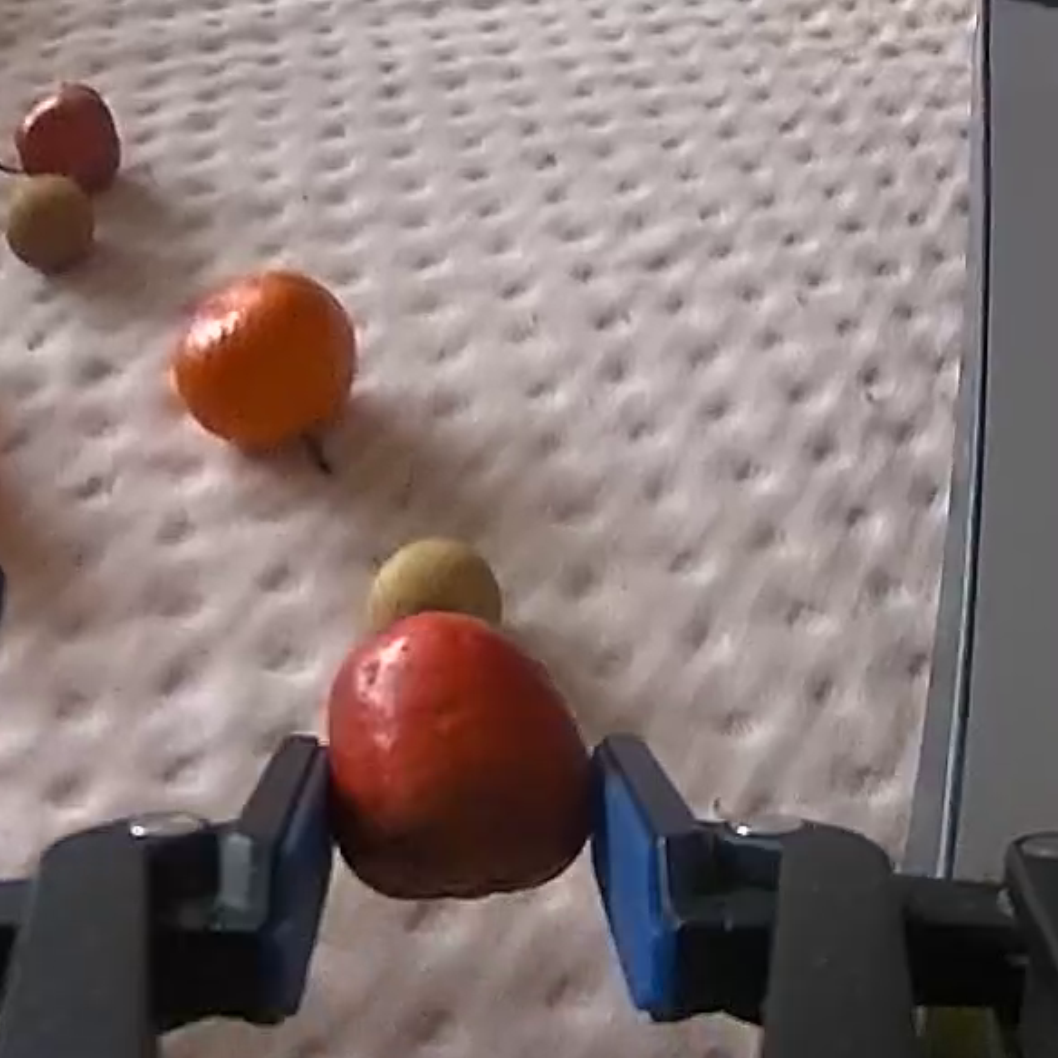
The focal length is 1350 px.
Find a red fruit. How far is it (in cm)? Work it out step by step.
Position in the image: (459, 756)
Edge pixels: (449, 613), (470, 895)
Size in the image = √((470 − 449)² + (895 − 613)²) = 283 px
Actual size ≈ 3.0 cm
Depth = focal length × actual size ÷ size in the image = 1350 × 3.0 ÷ 283 = 14.3 cm
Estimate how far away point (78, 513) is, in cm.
27.5
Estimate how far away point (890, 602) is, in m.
0.250
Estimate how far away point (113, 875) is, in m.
0.088
